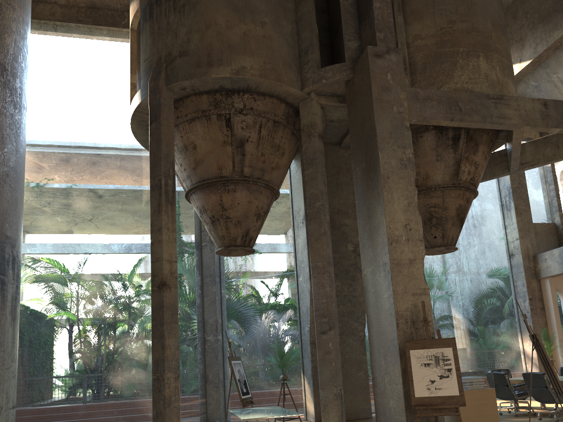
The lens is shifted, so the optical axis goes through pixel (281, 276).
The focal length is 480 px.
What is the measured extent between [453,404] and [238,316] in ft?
120

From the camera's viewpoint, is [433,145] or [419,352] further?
[433,145]

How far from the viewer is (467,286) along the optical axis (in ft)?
180

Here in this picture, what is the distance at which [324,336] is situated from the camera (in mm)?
8541

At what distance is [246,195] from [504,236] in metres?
44.9

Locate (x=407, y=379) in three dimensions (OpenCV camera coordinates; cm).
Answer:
(186, 153, 713)

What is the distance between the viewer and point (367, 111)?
26.7ft

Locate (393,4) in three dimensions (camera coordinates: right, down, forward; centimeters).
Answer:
(225, -549, 973)

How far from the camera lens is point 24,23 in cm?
901

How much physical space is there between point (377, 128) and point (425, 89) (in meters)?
2.22

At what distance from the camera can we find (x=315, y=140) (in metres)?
9.14

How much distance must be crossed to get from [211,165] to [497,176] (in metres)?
7.51

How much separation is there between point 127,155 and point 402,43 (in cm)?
4084

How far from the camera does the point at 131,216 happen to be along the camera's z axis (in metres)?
49.3

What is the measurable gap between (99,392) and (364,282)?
34733mm

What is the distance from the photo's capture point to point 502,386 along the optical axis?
388 inches

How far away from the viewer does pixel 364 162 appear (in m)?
8.30

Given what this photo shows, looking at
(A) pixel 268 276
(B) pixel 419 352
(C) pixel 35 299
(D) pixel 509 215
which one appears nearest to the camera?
(B) pixel 419 352

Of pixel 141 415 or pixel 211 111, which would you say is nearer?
pixel 211 111

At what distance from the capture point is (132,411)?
36942 mm

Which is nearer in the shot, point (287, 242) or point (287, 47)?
point (287, 47)

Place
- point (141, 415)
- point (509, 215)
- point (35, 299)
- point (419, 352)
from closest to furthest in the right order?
point (419, 352), point (509, 215), point (141, 415), point (35, 299)

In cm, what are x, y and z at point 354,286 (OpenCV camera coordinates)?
(168, 22, 1103)
